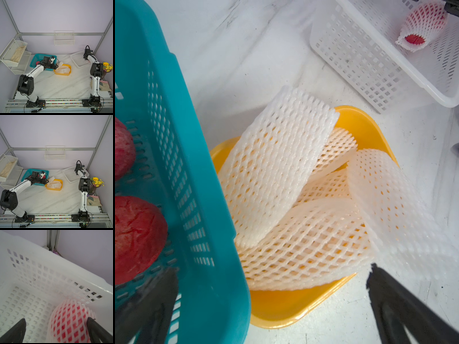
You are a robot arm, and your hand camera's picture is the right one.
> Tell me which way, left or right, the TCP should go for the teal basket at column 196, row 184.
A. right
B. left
B
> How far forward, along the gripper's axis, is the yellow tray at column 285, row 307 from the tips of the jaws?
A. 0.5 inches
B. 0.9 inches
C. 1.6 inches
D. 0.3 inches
C
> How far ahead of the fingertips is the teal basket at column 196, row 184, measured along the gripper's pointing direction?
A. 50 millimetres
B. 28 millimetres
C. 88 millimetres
A
